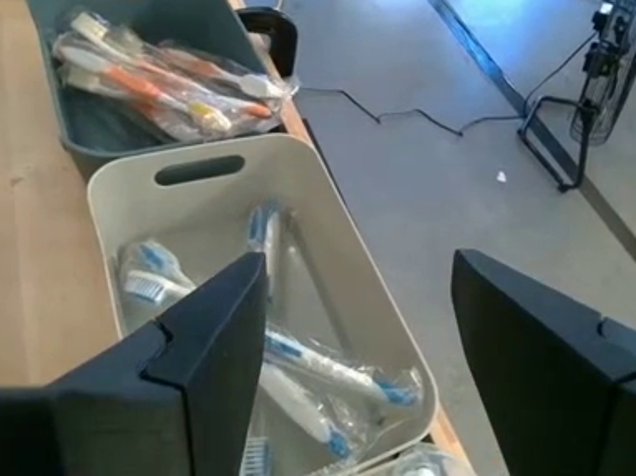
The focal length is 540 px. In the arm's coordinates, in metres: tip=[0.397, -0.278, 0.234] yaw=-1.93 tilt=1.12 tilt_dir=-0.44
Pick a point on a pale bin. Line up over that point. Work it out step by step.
Pale bin: at (324, 211)
Going straight down, the gripper lands: below the picture
Offset right in the picture ≈ 0.023 m
Offset up in the picture ≈ 0.155 m
Picture right, in the arm's axes = (cos(yaw), sin(yaw)) = (cos(-1.93), sin(-1.93)) = (-0.352, -0.936)
Picture up, in the arm's axes = (-sin(yaw), cos(yaw)) = (0.936, -0.352)
Move = offset right × picture right + offset up × picture up = 0.023 × (-0.352, -0.936) + 0.155 × (0.936, -0.352) = (0.137, -0.076) m
New position = tip + move = (0.397, -0.278) + (0.137, -0.076) = (0.534, -0.354) m
Length of the move = √(0.137² + (-0.076)²) = 0.157 m
Already lined up (within 0.02 m)? 0.157 ≥ 0.02, so no
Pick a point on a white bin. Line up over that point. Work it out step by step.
White bin: at (208, 203)
Going straight down, the gripper lands: below the picture
Offset right in the picture ≈ -0.050 m
Offset up in the picture ≈ 0.171 m
Picture right, in the arm's axes = (cos(yaw), sin(yaw)) = (cos(-1.93), sin(-1.93)) = (-0.352, -0.936)
Picture up, in the arm's axes = (-sin(yaw), cos(yaw)) = (0.936, -0.352)
Move = offset right × picture right + offset up × picture up = -0.050 × (-0.352, -0.936) + 0.171 × (0.936, -0.352) = (0.178, -0.013) m
New position = tip + move = (0.397, -0.278) + (0.178, -0.013) = (0.575, -0.291) m
Length of the move = √(0.178² + (-0.013)²) = 0.178 m
Already lined up (within 0.02 m)? 0.178 ≥ 0.02, so no
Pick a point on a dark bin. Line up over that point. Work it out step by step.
Dark bin: at (117, 65)
Going straight down, the gripper lands: below the picture
Offset right in the picture ≈ -0.131 m
Offset up in the picture ≈ 0.262 m
Picture right, in the arm's axes = (cos(yaw), sin(yaw)) = (cos(-1.93), sin(-1.93)) = (-0.352, -0.936)
Picture up, in the arm's axes = (-sin(yaw), cos(yaw)) = (0.936, -0.352)
Move = offset right × picture right + offset up × picture up = -0.131 × (-0.352, -0.936) + 0.262 × (0.936, -0.352) = (0.291, 0.030) m
New position = tip + move = (0.397, -0.278) + (0.291, 0.030) = (0.688, -0.248) m
Length of the move = √(0.291² + 0.030²) = 0.293 m
Already lined up (within 0.02 m)? 0.293 ≥ 0.02, so no
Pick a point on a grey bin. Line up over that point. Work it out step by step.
Grey bin: at (73, 0)
Going straight down, the gripper lands: below the picture
Offset right in the picture ≈ -0.182 m
Offset up in the picture ≈ 0.332 m
Picture right, in the arm's axes = (cos(yaw), sin(yaw)) = (cos(-1.93), sin(-1.93)) = (-0.352, -0.936)
Picture up, in the arm's axes = (-sin(yaw), cos(yaw)) = (0.936, -0.352)
Move = offset right × picture right + offset up × picture up = -0.182 × (-0.352, -0.936) + 0.332 × (0.936, -0.352) = (0.375, 0.053) m
New position = tip + move = (0.397, -0.278) + (0.375, 0.053) = (0.772, -0.225) m
Length of the move = √(0.375² + 0.053²) = 0.379 m
Already lined up (within 0.02 m)? 0.379 ≥ 0.02, so no
